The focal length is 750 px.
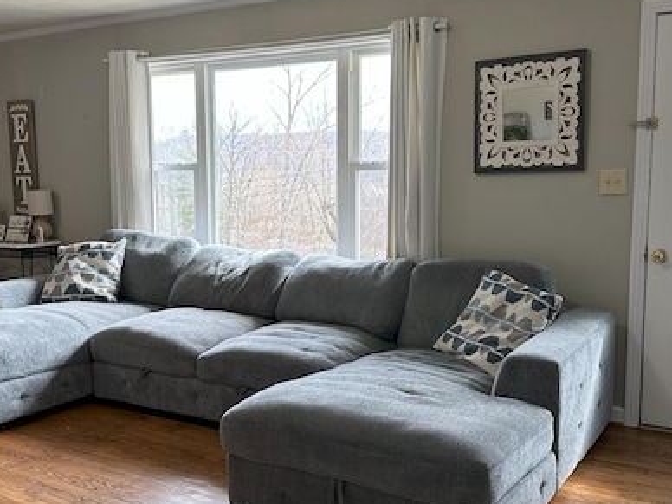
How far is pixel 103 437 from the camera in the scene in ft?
12.0

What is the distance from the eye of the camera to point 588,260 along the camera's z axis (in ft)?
12.2

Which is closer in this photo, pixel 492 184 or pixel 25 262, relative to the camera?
pixel 492 184

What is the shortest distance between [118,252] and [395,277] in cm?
201

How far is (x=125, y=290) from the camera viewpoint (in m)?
4.92

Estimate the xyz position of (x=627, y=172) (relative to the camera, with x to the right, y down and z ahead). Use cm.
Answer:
(139, -38, 358)

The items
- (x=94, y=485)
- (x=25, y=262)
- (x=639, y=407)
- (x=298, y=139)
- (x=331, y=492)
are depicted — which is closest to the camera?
(x=331, y=492)

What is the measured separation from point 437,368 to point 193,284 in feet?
6.49

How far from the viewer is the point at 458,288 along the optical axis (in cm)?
370

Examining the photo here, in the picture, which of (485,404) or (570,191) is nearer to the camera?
(485,404)

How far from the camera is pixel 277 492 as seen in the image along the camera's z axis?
2.61 m

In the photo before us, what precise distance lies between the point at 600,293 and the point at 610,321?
0.27 metres

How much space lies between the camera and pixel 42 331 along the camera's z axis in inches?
156

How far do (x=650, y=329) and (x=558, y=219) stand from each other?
0.69 m

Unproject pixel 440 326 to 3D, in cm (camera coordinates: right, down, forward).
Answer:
(51, 37, 368)

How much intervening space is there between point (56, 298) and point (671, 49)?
374 cm

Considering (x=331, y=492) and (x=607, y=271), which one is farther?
(x=607, y=271)

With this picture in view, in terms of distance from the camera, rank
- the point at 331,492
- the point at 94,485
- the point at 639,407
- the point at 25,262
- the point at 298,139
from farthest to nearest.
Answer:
the point at 25,262
the point at 298,139
the point at 639,407
the point at 94,485
the point at 331,492

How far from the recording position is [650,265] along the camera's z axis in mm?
3561

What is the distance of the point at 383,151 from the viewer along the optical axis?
14.5ft

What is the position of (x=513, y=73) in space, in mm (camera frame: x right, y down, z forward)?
(907, -910, 3844)

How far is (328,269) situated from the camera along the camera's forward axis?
13.8ft

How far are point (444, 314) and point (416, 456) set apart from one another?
1.45 m
